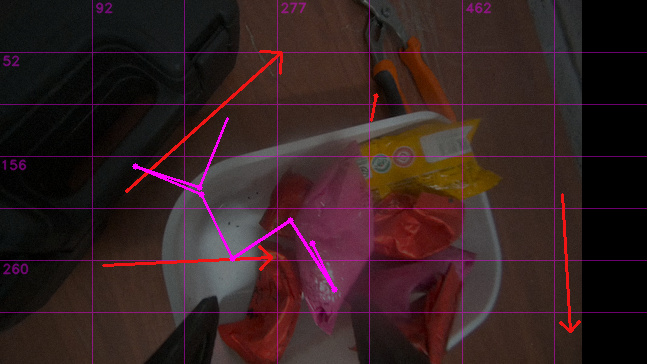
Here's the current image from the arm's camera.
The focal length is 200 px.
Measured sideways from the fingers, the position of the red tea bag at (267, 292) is 1.5 centimetres left.
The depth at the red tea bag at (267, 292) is 15.5 centimetres.
